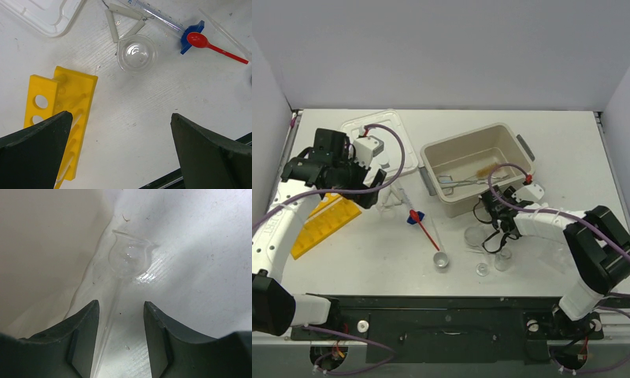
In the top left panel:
The axial distance from the jaws to the red spatula @ (216, 47) is 0.15 m.
The side of the gripper that the white lid @ (43, 13) is on is the left.
The yellow holed tube rack @ (63, 106) lies ahead of the gripper tips, along the gripper axis, by 0.11 m.
Depth-wise, along the approach, the blue cap @ (192, 29) lies in front of the fingers by 0.16 m.
The horizontal offset in the image from the tool tip to the red spatula @ (216, 47) is 0.14 m to the right.
Horizontally, the blue cap @ (192, 29) is offset from the gripper to the right.
In the pointing direction, the distance still to close between the jaws and the white lid @ (43, 13) is 0.21 m.
The lateral offset of the yellow holed tube rack @ (63, 106) from the gripper fingertips is 0.12 m to the left.
